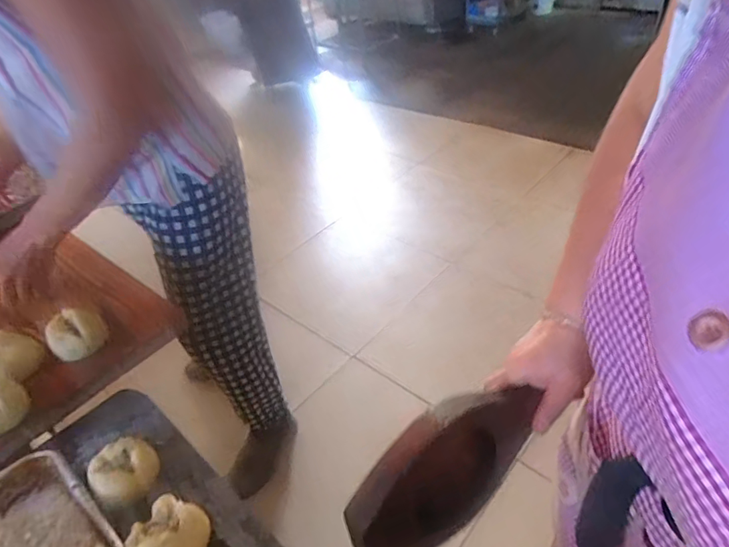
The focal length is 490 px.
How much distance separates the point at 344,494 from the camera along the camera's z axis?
145.2cm

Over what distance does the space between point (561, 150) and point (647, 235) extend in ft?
8.719

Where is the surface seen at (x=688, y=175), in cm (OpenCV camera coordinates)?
(15.1, -4.6, 23.1)

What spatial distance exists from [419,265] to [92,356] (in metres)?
1.439

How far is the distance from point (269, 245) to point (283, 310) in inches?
15.77

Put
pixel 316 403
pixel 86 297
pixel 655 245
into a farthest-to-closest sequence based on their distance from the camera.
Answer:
pixel 316 403 > pixel 86 297 > pixel 655 245

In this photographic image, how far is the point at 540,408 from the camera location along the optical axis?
19.14 inches

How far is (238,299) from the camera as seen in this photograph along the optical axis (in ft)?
3.739

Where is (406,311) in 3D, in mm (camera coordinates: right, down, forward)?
(159, 141, 1845)

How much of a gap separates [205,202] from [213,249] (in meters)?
0.108

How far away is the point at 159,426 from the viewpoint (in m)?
0.690

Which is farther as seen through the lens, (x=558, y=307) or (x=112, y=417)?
(x=112, y=417)

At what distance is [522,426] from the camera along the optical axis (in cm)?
49.0

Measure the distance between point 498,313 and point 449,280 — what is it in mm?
244

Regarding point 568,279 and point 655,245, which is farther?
point 568,279

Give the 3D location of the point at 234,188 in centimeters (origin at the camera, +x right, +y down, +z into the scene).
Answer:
(-27.3, -17.8, 103.7)

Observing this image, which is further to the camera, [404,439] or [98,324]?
[98,324]

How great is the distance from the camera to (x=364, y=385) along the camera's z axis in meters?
1.636

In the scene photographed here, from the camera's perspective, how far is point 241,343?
46.42 inches

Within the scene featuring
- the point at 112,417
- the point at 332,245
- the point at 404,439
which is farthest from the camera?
the point at 332,245

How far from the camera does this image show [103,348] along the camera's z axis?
2.346 ft

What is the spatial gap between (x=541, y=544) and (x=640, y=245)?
1.144m

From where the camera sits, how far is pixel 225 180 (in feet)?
3.293
